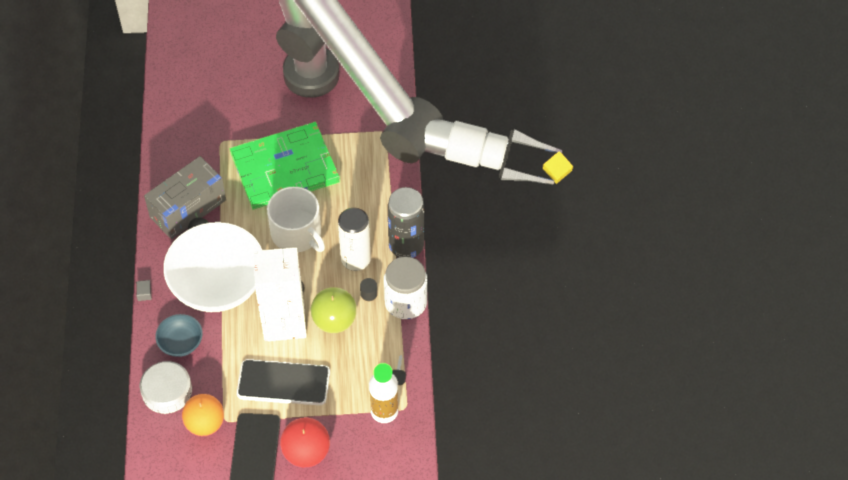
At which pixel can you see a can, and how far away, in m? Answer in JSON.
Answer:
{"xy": [354, 239], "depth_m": 2.820}

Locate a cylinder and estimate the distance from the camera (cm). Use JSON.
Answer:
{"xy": [368, 289], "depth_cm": 286.0}

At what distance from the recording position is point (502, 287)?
12.496 feet

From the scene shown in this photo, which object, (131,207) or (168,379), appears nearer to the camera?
(168,379)

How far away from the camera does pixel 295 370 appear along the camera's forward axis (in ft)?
9.192

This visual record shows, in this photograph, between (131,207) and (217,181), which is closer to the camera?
(217,181)

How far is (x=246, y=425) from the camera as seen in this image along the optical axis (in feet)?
9.014

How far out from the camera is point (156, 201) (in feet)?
9.523

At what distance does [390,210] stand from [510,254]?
3.516 feet

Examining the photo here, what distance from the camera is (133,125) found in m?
4.050

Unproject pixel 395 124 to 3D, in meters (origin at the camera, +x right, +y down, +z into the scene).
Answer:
(-0.051, -0.205, 2.908)

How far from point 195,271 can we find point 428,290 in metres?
0.991

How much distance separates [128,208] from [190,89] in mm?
863

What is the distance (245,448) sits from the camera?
2.726 metres

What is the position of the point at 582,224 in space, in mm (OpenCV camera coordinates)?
(377, -37, 3900)

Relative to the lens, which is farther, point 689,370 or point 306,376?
point 689,370

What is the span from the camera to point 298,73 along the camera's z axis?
10.169 ft

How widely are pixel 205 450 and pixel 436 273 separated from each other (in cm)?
119.4

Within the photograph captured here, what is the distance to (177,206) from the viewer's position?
9.505 ft
